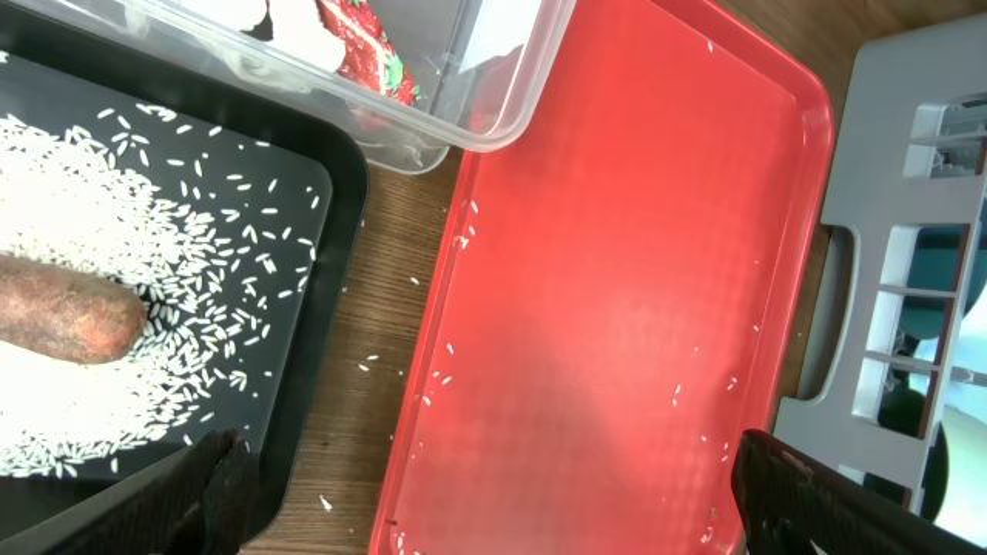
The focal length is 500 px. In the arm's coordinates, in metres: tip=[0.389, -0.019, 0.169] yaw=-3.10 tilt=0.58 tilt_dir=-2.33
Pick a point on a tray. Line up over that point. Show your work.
Tray: at (614, 293)
Spot straight below the gripper: (343, 321)
Gap right in the image ≈ 0.174 m
Gap up in the image ≈ 0.009 m
Image right, in the arm's axes = (cos(yaw), sin(yaw)) = (cos(-3.10), sin(-3.10)) = (-0.999, -0.042)
Image up, in the arm's axes = (-sin(yaw), cos(yaw)) = (0.042, -0.999)
Move = gap right × image right + gap up × image up = 0.174 × (-0.999, -0.042) + 0.009 × (0.042, -0.999) = (-0.173, -0.016) m
New position = tip + move = (0.389, -0.019) + (-0.173, -0.016) = (0.216, -0.035) m
Length of the move = √((-0.173)² + (-0.016)²) = 0.174 m
Lined up before the move (within 0.02 m)? 0.174 ≥ 0.02, so no
